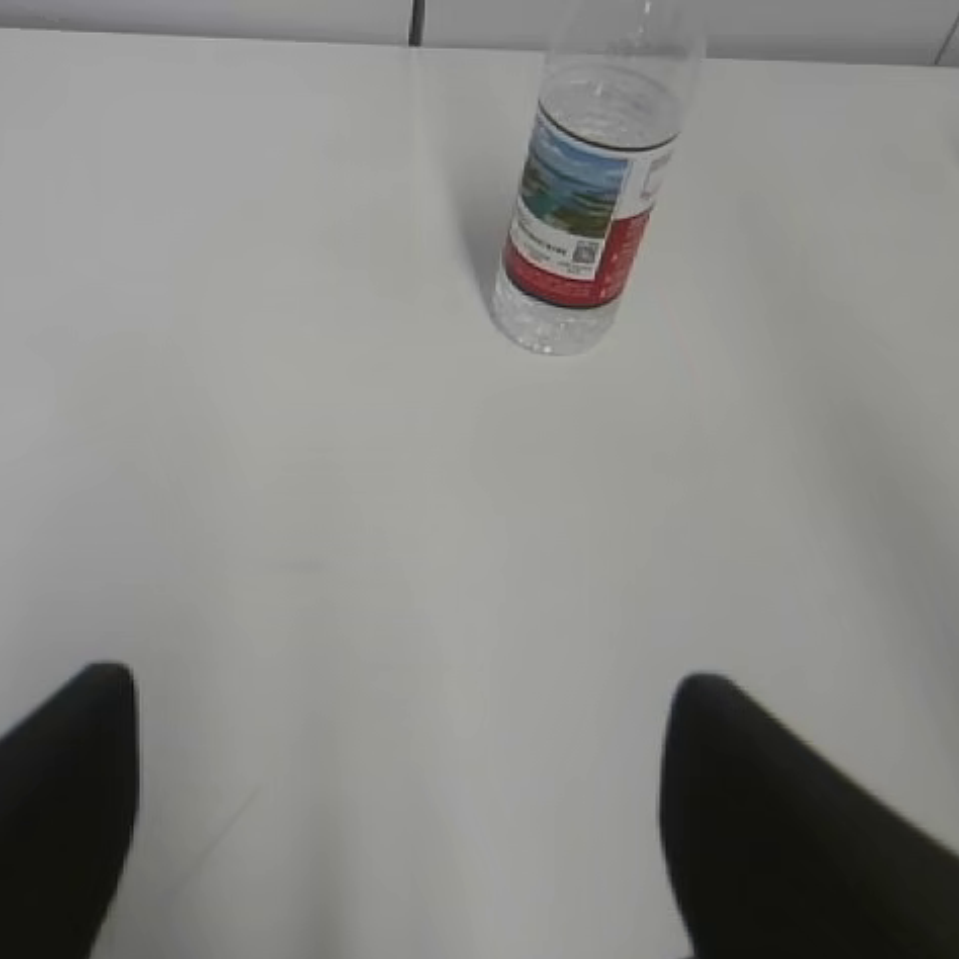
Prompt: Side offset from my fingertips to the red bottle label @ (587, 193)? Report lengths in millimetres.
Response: Approximately 76 millimetres right.

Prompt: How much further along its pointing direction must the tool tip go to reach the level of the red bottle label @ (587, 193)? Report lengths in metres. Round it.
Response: Approximately 0.33 metres.

